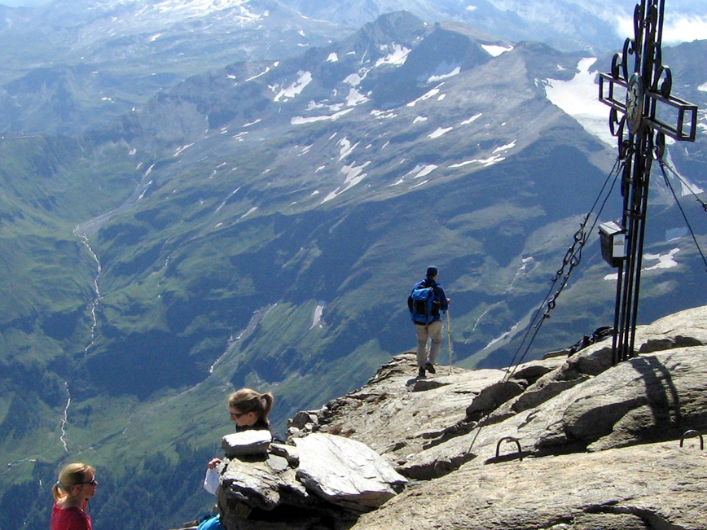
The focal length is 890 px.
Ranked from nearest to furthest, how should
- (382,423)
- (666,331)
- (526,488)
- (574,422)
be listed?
(526,488)
(574,422)
(666,331)
(382,423)

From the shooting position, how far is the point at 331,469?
18.4m

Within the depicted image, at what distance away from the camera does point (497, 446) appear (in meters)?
17.6

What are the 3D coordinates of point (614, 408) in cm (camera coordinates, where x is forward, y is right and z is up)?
(1807, 531, -294)

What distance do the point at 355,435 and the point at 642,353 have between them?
13.2 meters

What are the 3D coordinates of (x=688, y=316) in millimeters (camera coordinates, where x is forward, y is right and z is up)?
(24890, 9303, -1464)

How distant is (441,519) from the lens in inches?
585

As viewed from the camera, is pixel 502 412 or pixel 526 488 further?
pixel 502 412

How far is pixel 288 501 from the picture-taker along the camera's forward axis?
1753 cm

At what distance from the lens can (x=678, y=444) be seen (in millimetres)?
15898

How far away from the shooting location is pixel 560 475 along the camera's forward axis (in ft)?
50.3

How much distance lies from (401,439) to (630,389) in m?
11.8

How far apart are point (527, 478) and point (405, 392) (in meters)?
19.5

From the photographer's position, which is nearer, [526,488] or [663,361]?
[526,488]

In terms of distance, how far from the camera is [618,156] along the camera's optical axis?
2381 centimetres

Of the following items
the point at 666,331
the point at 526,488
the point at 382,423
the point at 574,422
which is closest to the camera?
the point at 526,488

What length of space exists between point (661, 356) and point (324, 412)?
795 inches

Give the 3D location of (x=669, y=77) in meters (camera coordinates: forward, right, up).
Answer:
(22.04, 7.62, 4.48)

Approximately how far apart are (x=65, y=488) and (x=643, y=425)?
38.5 ft

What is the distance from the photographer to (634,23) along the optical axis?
22.8 meters

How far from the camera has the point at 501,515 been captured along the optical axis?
1439 centimetres

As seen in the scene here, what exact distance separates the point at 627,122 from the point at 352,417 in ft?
54.9

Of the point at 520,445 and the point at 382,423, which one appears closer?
the point at 520,445
